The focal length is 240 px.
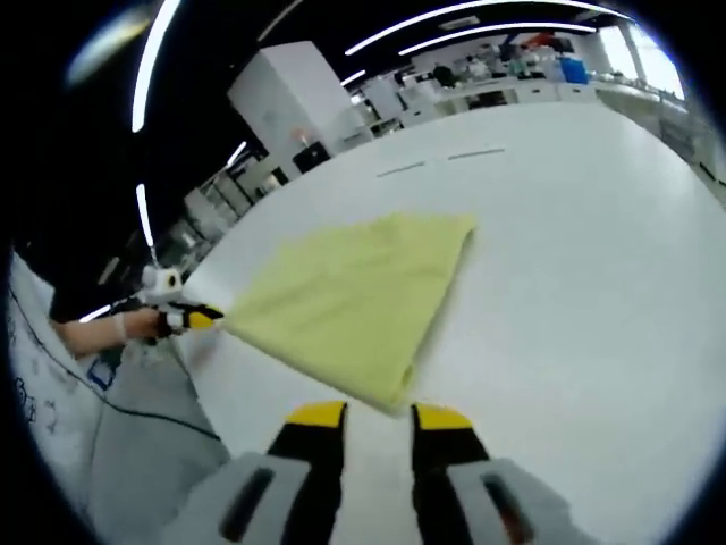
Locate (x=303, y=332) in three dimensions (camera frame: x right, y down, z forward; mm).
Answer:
(-77, 42, 245)

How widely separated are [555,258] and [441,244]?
113mm

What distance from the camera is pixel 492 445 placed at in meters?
0.10

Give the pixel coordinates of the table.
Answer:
(590, 250)

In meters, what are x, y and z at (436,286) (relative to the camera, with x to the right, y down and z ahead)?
(0.051, -0.005, 0.196)

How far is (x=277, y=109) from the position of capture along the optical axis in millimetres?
2119

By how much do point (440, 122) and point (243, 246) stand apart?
2.899 feet

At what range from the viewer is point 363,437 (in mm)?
141

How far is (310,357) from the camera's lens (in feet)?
0.70

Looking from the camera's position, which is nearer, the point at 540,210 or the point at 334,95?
the point at 540,210

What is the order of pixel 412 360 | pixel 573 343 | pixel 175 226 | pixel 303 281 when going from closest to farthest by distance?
pixel 573 343
pixel 412 360
pixel 303 281
pixel 175 226

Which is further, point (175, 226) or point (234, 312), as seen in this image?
point (175, 226)

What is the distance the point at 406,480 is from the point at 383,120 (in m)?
2.69

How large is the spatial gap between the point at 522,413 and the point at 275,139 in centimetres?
349.4

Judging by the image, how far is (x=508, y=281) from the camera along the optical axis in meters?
0.17

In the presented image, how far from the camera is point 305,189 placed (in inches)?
33.98

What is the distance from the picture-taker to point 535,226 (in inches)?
7.37

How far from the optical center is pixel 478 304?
0.17 meters
